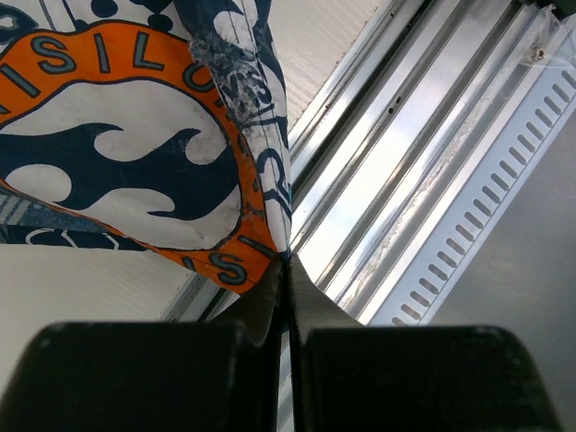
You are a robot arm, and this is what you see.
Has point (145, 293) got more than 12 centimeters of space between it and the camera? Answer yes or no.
yes

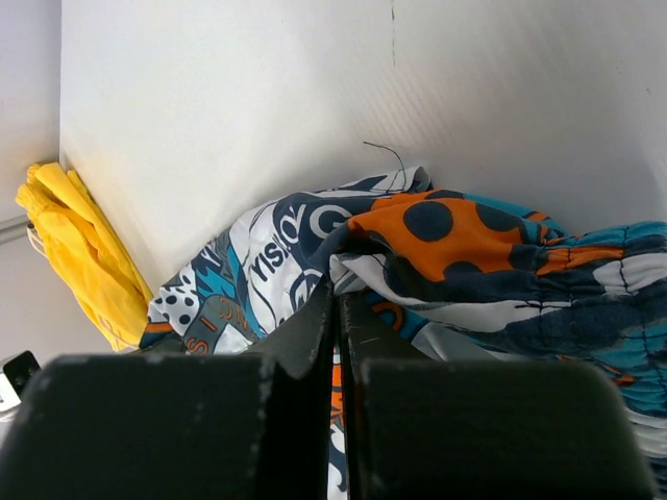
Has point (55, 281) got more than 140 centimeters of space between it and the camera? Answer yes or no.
no

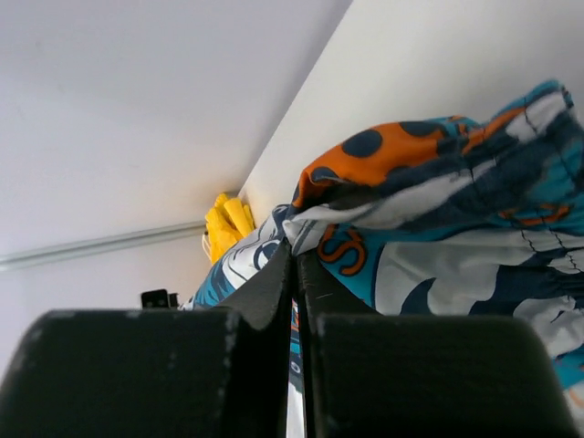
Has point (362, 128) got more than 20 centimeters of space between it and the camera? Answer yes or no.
yes

